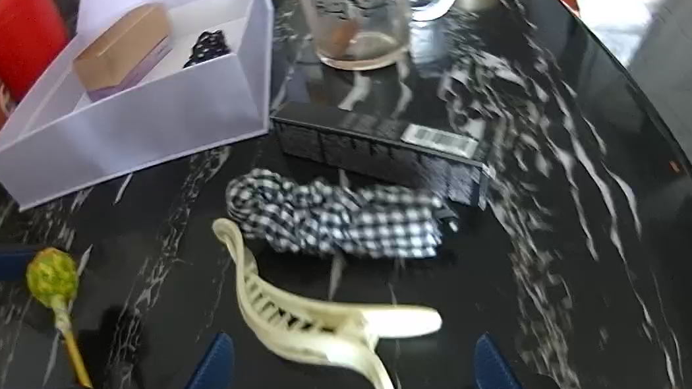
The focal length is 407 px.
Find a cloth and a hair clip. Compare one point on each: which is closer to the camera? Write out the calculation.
Cloth: at (336, 216), depth ≈ 16.6 cm
Hair clip: at (321, 322), depth ≈ 14.0 cm
Depths: 14.0 < 16.6
Closer to the camera: hair clip
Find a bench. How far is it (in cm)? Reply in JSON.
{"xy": [561, 236], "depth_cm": 16.8}
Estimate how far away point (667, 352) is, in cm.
12.4
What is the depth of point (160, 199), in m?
0.223
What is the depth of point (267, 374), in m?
0.150
